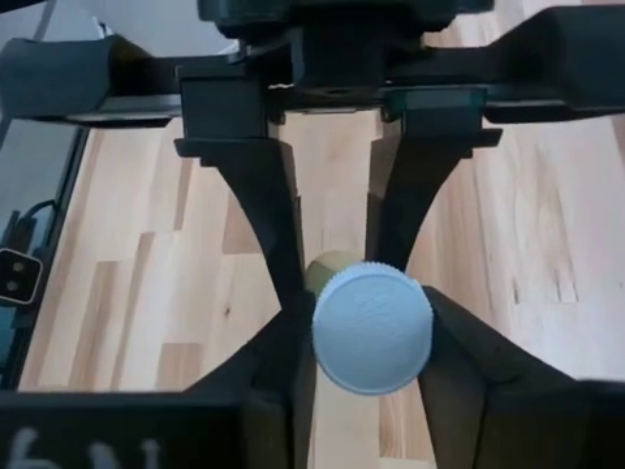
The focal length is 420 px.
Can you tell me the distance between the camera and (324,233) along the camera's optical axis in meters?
0.343

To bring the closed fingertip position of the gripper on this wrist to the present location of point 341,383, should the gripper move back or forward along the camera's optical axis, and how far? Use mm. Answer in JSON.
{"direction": "back", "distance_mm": 23}

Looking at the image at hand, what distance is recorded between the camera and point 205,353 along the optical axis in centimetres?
33.3

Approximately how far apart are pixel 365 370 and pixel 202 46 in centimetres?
41.0

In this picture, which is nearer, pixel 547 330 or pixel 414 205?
pixel 414 205

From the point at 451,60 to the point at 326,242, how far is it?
0.225 meters

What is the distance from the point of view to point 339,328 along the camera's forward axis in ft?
0.279

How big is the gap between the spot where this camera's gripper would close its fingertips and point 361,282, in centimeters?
2.6

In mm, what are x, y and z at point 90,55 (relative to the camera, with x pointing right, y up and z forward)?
(-58, 47, 110)

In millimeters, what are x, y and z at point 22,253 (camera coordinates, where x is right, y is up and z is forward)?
(-268, -18, 392)

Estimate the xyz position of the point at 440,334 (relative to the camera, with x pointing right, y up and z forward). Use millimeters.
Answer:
(25, -19, 80)

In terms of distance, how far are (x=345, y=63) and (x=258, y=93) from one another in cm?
2.5

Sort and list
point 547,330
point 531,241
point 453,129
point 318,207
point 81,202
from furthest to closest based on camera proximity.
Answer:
point 81,202 > point 318,207 > point 531,241 > point 547,330 > point 453,129

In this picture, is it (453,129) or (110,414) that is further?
(453,129)

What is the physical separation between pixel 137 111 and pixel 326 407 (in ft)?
0.771

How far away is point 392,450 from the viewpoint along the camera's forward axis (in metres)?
0.269

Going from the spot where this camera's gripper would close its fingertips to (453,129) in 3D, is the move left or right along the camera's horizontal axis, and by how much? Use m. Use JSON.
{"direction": "right", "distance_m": 0.027}

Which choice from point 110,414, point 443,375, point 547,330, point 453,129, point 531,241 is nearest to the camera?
point 110,414

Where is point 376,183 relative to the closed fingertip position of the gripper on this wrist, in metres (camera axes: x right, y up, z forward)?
(0.010, 0.037, 0.033)

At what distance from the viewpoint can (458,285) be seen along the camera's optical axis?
0.971 ft

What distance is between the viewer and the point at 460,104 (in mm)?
119

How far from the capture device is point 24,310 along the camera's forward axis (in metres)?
0.394

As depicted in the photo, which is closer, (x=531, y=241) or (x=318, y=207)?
(x=531, y=241)

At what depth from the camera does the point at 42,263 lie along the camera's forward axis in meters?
0.406

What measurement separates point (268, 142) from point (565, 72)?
0.260 feet

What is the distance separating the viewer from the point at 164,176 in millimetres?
418
